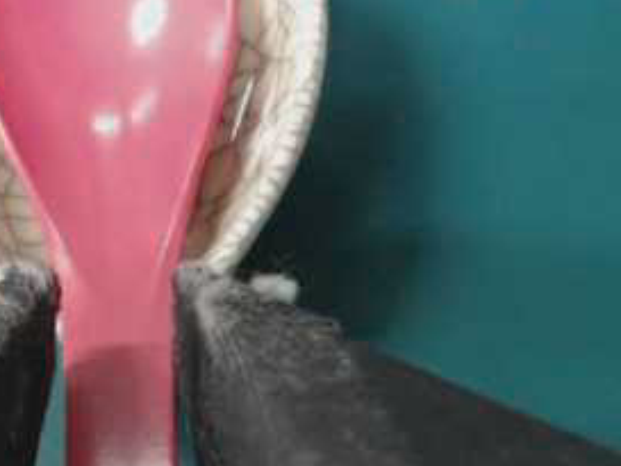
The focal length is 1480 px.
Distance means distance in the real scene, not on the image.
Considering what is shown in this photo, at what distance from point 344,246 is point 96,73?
0.045 metres

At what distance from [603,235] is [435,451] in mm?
127

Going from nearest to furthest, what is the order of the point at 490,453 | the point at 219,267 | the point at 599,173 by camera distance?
the point at 490,453 < the point at 219,267 < the point at 599,173

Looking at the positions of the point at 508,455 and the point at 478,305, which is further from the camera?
the point at 478,305

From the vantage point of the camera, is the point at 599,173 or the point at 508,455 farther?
the point at 599,173

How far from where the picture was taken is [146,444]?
17.2cm

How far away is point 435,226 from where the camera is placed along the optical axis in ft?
0.715

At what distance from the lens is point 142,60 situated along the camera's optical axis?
0.200 m

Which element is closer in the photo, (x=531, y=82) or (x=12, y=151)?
(x=12, y=151)

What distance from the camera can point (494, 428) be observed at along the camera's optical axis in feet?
0.333

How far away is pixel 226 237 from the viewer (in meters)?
0.192

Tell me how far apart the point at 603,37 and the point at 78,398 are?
0.352 feet

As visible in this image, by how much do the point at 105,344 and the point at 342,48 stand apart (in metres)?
0.077

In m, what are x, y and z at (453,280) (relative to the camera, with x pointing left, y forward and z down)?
(-0.020, 0.213, 0.007)

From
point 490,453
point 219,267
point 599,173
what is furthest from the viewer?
point 599,173

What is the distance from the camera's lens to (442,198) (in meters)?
0.220

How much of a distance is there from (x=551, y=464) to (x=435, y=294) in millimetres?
119

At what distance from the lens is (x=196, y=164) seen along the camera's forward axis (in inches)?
7.59

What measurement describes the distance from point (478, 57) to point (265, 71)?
0.043 metres

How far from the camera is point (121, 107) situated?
196 mm

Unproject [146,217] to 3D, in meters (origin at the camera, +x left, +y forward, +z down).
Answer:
(0.021, 0.188, -0.002)

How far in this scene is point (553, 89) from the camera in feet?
0.757

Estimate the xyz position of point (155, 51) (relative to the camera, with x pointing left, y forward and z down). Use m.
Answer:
(0.021, 0.201, -0.025)
